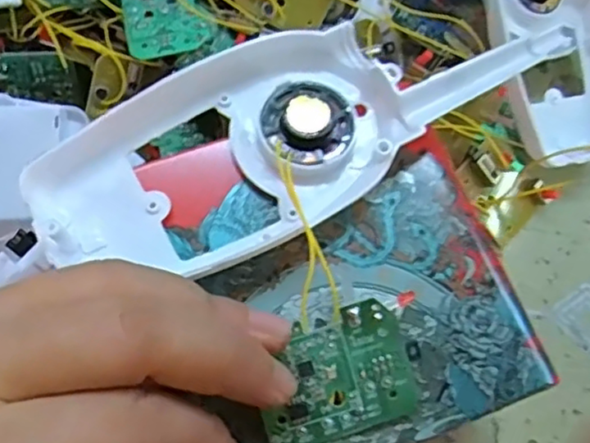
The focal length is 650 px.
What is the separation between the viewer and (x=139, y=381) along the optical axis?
0.462 feet

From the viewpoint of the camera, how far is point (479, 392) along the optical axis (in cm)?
18.2

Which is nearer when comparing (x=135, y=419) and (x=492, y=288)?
(x=135, y=419)

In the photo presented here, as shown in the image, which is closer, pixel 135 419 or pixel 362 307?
pixel 135 419

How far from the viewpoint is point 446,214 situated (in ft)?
0.657

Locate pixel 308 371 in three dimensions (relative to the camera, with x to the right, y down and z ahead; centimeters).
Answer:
(0.4, 4.0, 17.4)

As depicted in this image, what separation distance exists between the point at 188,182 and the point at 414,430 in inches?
3.86

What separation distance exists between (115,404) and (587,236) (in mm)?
238

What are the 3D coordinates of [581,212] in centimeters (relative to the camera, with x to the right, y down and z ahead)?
(13.4, -0.4, 30.3)

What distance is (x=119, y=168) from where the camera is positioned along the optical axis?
0.199 meters

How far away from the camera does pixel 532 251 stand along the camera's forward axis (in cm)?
29.6

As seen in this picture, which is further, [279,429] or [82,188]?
[82,188]

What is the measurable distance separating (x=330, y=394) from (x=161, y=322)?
5.8cm

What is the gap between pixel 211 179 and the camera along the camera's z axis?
201mm

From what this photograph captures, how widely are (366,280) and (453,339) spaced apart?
0.030m

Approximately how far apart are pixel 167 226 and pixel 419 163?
81 mm

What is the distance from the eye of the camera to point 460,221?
0.654 ft

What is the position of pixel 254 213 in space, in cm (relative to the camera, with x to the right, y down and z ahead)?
(-1.2, -0.2, 19.9)

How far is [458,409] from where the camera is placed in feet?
0.592

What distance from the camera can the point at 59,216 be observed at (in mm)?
192

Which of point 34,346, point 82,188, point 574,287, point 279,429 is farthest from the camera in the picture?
point 574,287

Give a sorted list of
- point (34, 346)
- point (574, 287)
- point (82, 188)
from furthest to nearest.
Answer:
1. point (574, 287)
2. point (82, 188)
3. point (34, 346)

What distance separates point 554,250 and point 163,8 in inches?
8.00
